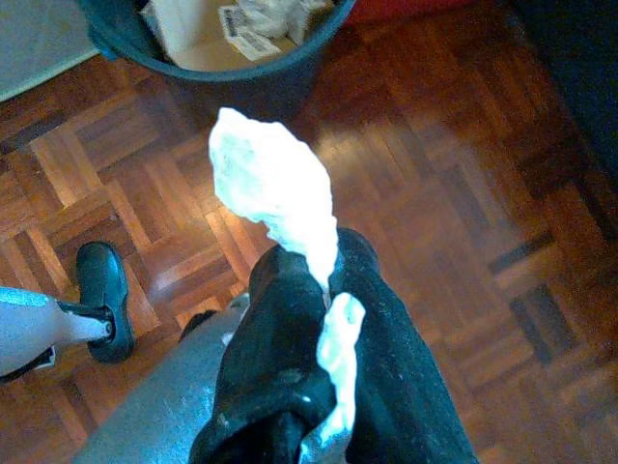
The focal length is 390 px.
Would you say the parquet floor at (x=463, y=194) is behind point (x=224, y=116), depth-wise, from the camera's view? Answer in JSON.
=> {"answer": true}
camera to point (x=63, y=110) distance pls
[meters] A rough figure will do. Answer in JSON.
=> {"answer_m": 0.65}
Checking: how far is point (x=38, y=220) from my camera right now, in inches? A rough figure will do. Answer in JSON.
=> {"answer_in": 26}
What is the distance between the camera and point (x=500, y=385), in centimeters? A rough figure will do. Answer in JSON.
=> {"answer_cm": 67}
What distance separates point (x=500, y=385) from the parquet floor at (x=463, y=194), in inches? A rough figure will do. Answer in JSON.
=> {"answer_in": 13}
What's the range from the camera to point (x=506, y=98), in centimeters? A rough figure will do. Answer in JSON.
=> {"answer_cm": 66}
